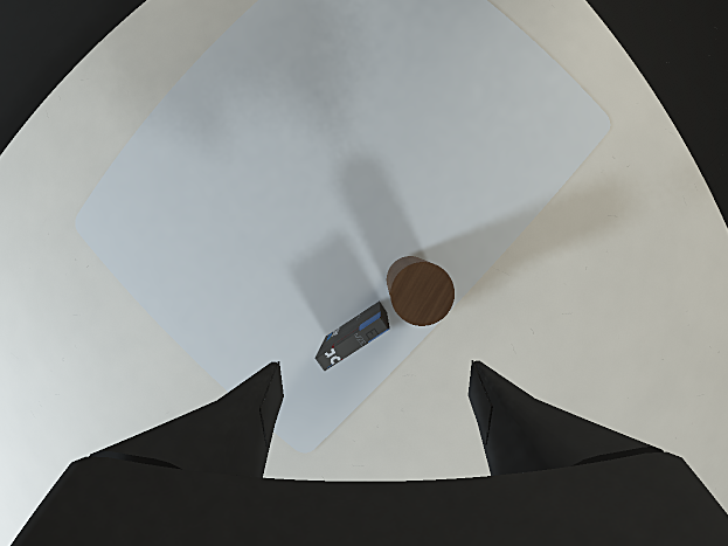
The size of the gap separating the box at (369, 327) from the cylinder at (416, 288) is 0.8 centimetres.
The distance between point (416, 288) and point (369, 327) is 3.6 centimetres.
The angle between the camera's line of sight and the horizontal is 85 degrees.
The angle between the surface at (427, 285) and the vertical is 90 degrees.
